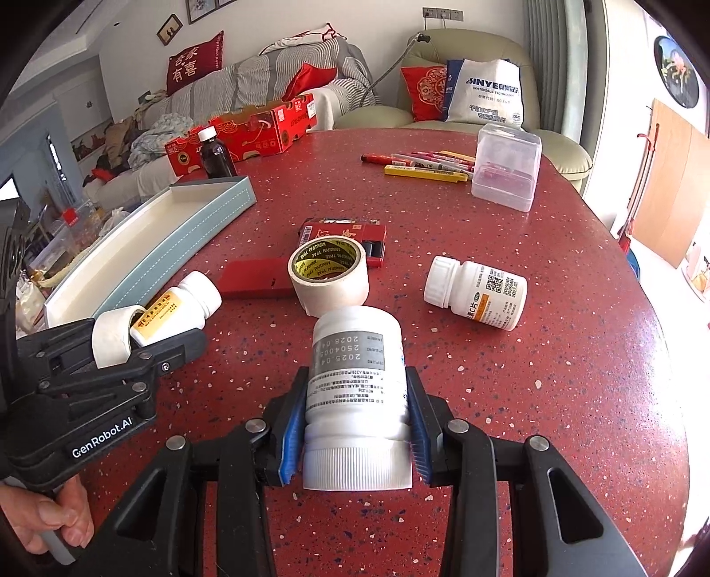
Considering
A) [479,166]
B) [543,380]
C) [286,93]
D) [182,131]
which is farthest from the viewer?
[182,131]

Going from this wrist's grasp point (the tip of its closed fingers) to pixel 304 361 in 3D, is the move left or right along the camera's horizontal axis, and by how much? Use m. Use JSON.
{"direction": "left", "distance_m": 0.031}

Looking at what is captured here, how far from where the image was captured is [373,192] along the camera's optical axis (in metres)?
0.281

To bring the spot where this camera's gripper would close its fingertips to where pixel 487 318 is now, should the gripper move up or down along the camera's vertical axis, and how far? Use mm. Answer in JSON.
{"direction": "up", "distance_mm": 28}

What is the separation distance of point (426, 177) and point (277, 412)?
30.4 centimetres

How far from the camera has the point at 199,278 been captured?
154 mm

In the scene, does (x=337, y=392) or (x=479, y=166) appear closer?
(x=337, y=392)

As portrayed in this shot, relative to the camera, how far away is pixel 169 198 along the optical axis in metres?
0.347

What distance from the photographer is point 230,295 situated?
0.187 m

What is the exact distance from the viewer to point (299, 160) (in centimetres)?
39.0

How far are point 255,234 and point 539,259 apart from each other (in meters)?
0.258

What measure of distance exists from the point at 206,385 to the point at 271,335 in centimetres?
5.3

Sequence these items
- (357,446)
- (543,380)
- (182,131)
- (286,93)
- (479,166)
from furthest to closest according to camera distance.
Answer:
(182,131) → (286,93) → (479,166) → (543,380) → (357,446)

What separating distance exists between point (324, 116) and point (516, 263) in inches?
38.70

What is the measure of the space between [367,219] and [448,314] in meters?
0.124

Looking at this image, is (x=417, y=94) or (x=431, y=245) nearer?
(x=431, y=245)

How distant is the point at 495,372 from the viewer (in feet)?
0.438

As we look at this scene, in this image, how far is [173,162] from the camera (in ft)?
1.482

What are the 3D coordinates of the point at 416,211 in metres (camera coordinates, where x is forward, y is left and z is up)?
(0.246, -0.056, 0.088)

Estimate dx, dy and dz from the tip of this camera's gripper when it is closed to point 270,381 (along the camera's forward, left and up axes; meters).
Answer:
(0.015, 0.050, -0.007)

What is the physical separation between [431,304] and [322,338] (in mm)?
90

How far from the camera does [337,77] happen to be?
1.182 m

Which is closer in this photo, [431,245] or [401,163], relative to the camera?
[431,245]

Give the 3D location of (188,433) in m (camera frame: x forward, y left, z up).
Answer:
(0.122, 0.097, -0.074)

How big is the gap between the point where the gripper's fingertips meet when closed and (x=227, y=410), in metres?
0.078

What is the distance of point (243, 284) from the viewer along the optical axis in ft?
0.609

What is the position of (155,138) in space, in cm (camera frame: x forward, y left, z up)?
(126.0, 141.5, 116.2)
